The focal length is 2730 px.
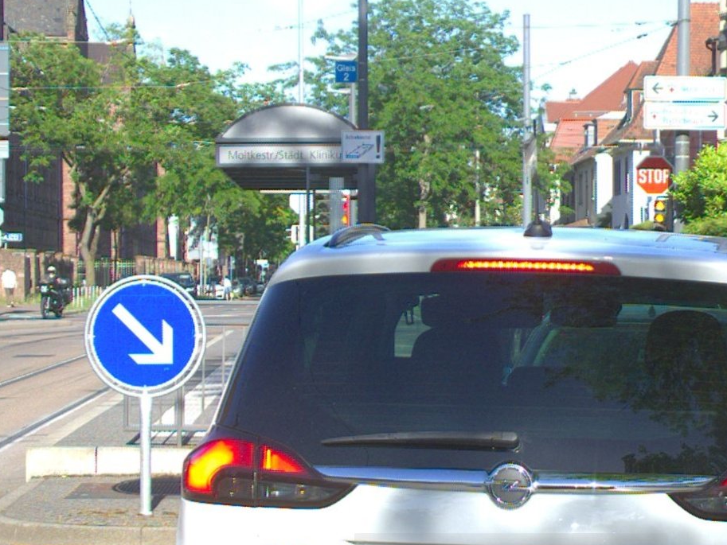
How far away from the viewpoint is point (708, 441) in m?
6.28

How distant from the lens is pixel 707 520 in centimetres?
627

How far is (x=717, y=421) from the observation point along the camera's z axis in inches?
242

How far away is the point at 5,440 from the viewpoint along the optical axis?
78.9ft

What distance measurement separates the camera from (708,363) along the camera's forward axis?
248 inches

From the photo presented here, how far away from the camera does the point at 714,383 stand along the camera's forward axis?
630 cm

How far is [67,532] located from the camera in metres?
14.7
